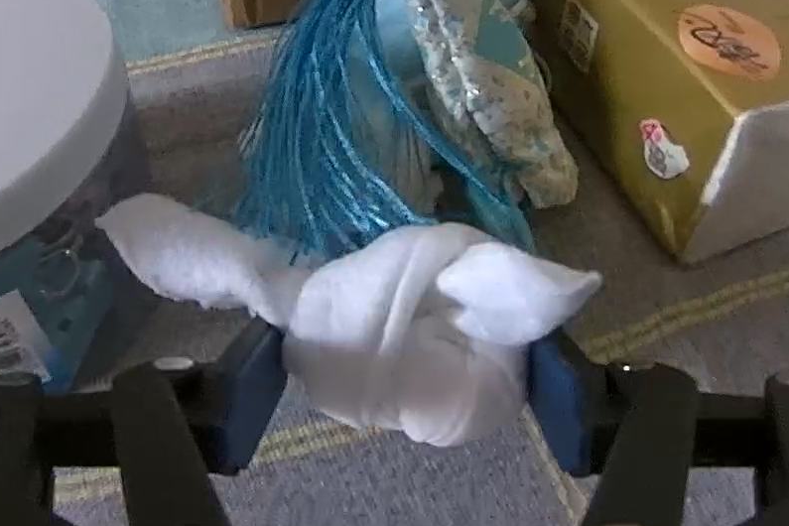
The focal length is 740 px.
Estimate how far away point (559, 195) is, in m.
0.201
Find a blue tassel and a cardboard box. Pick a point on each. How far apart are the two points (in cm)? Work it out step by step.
Blue tassel: pixel (324, 144), depth ≈ 17.2 cm
Cardboard box: pixel (742, 90), depth ≈ 16.7 cm
Gap across the image ≈ 10.2 cm
Depth gap = 17.2 − 16.7 = 0.5 cm
Straight-line distance = √(gap across the image² + depth gap²) = √(10.2² + 0.5²) = 10.2 cm
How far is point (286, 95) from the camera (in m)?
0.175
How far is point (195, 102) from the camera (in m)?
0.246
